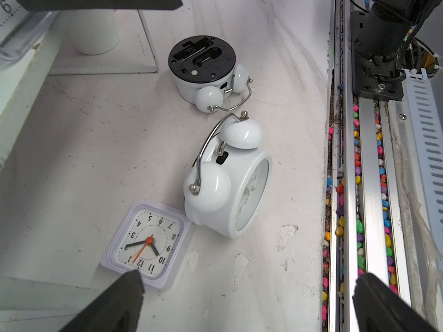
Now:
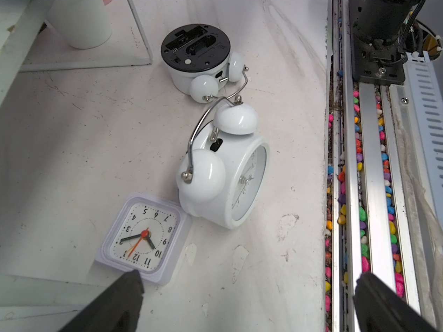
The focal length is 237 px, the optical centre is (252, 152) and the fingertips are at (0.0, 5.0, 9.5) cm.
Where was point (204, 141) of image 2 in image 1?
[210, 154]
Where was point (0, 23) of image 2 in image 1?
[25, 39]
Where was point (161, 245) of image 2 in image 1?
[165, 251]
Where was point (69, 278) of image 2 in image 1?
[73, 281]
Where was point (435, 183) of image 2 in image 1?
[430, 198]
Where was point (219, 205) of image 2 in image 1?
[224, 216]
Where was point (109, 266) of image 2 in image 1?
[113, 271]
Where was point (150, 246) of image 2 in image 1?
[154, 252]
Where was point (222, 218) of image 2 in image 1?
[226, 229]
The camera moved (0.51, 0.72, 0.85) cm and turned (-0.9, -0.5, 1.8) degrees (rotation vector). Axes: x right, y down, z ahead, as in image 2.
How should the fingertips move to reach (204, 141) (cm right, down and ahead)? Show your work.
Match in image 1: (210, 154)
Lens distortion: small, but non-square pixels can throw off triangulation
Depth ~ 18.6 cm
Right of the camera ~ -3.8 cm
Down from the camera ~ -0.7 cm
From the fingertips = (right, down, depth) - fingertips = (-3.8, -0.7, 18.6) - (0.0, 5.0, 9.5) = (-3.8, -5.7, 9.1) cm
Is that point where the fingertips would close? no
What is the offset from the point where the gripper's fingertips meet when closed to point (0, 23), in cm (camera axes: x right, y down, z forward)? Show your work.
Match in image 1: (25, 39)
Lens distortion: small
Without the rotation = (25, 39) rotated by (0.9, 0.5, -1.8) degrees = (24, 43)
Parallax in x = 24 - 0 = 24 px
Pixels from centre = 24 - 252 = -228 px
Depth = (focal length * move right - pixels from centre * move ahead) / parallax = (237 * 0.51 - (-228) * 0.85) / 24 = (120.87 - (-193.8)) / 24 = 314.67 / 24 = 13.1 cm
Right of the camera ~ -14.0 cm
Down from the camera ~ -6.7 cm
From the fingertips = (right, down, depth) - fingertips = (-14.0, -6.7, 13.1) - (0.0, 5.0, 9.5) = (-14.0, -11.7, 3.6) cm
Is that point where the fingertips would close? no
